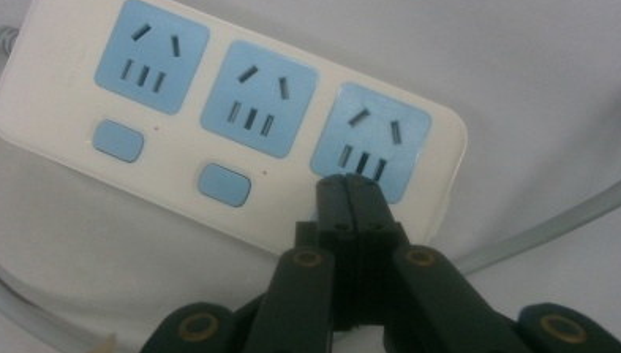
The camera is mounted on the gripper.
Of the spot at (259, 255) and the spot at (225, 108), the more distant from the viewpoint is the spot at (259, 255).
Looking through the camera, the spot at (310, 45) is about 149 millimeters away.
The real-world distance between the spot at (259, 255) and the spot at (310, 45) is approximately 93 millimeters.
